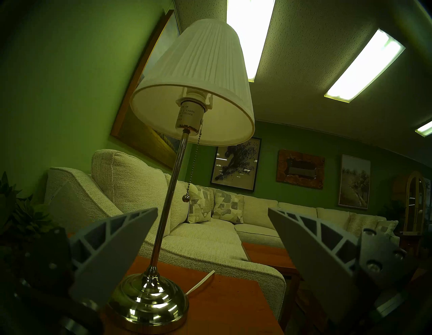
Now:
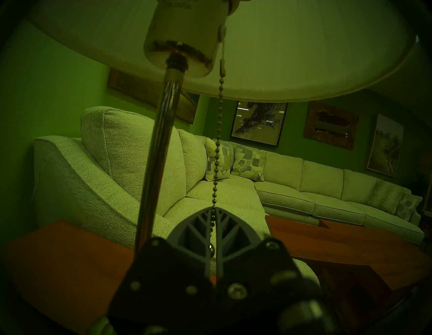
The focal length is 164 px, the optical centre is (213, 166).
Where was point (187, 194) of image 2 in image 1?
[170, 233]
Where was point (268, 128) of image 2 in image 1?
[245, 175]
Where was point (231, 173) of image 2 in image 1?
[212, 216]
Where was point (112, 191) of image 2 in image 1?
[117, 212]
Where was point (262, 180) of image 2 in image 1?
[241, 222]
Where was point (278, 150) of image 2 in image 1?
[254, 194]
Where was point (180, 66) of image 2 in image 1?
[187, 132]
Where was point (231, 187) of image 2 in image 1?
[212, 228]
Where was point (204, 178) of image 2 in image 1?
[187, 221]
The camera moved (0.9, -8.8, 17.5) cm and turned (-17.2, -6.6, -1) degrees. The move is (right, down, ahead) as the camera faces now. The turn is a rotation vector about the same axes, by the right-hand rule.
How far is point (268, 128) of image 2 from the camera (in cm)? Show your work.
Same point in image 1: (245, 175)
Lens distortion: small
Without the rotation = (245, 175) rotated by (17.2, 6.6, 1) degrees = (267, 125)
Disparity in y = 125 - 128 = -3 px, too small to triangulate
Depth: about 256.1 cm
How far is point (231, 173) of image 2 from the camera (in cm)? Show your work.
Same point in image 1: (212, 216)
Lens distortion: small
Without the rotation = (212, 216) rotated by (17.2, 6.6, 1) degrees = (230, 166)
Disparity in y = 166 - 173 = -7 px, too small to triangulate
Depth: about 214.3 cm
